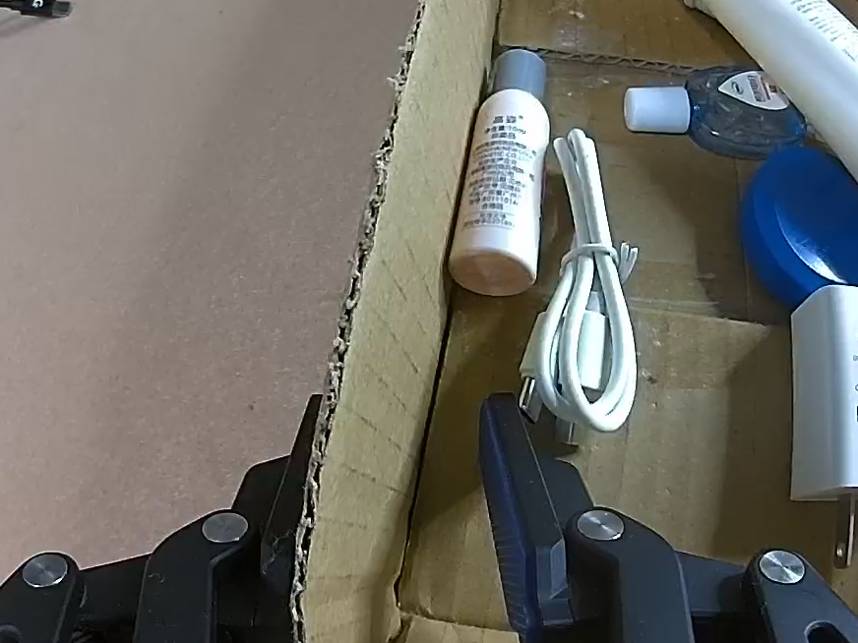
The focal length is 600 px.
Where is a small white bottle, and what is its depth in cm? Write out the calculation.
Location: (504, 173)
Edge pixels: (466, 169), (543, 176)
Apparent size = √((543 - 466)² + (176 - 169)²) = 77 px
Actual size ≈ 1.8 cm
Depth = focal length · actual size / apparent size = 600 · 1.8 / 77 = 14.0 cm
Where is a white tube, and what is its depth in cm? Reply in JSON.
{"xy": [799, 45], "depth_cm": 12.6}
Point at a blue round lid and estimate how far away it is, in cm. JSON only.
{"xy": [818, 221], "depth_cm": 12.9}
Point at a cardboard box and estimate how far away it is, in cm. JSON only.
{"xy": [405, 192], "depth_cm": 10.1}
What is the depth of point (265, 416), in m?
0.142
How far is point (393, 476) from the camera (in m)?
0.103
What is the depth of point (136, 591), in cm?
6.9
